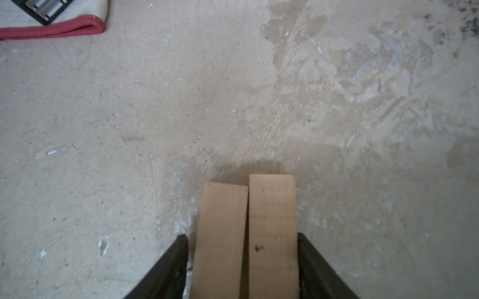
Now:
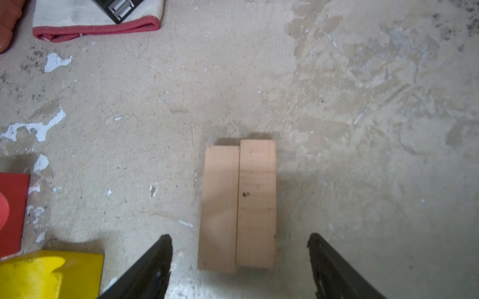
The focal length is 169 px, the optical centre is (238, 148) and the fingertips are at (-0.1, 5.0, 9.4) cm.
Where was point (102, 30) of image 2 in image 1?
[24, 33]
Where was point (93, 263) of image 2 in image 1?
out of view
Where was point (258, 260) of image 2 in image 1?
out of view
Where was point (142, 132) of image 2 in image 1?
[86, 168]
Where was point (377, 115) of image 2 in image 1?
[372, 134]
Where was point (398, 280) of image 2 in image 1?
out of view
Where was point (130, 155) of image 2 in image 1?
[70, 201]
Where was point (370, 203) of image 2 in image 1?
[370, 243]
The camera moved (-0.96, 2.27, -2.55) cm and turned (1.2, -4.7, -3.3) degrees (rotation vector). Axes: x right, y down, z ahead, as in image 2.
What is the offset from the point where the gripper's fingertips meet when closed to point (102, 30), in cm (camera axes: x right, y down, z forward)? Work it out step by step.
Same point in image 1: (24, 33)
Lens distortion: small
Without the rotation = (24, 33) rotated by (-1.2, 4.7, 3.3) degrees = (65, 38)
Disparity in x = 65 - 102 = -37 px
Pixels from centre = 65 - 238 = -173 px
Depth = (focal length × move right - pixels from centre × move ahead) / disparity = (169 × (-0.96) - (-173) × (-2.55)) / (-37) = (-162.24 - 441.15) / (-37) = -603.39 / (-37) = 16.3 cm
Right of the camera ≈ -13.2 cm
Down from the camera ≈ -10.8 cm
From the fingertips = (right, down, depth) - fingertips = (-13.2, -10.8, 16.3) - (-0.1, 5.0, 9.4) = (-13.1, -15.8, 6.9) cm
Would the fingertips close on that exact spot? no
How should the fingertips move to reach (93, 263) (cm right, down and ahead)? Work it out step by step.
Same point in image 1: out of view, so can't triangulate
Depth by eye ≈ 12.1 cm
Right of the camera ≈ -10.5 cm
Down from the camera ≈ 7.8 cm
From the fingertips = (right, down, depth) - fingertips = (-10.5, 7.8, 12.1) - (-0.1, 5.0, 9.4) = (-10.4, 2.8, 2.7) cm
Would the fingertips close on that exact spot? no
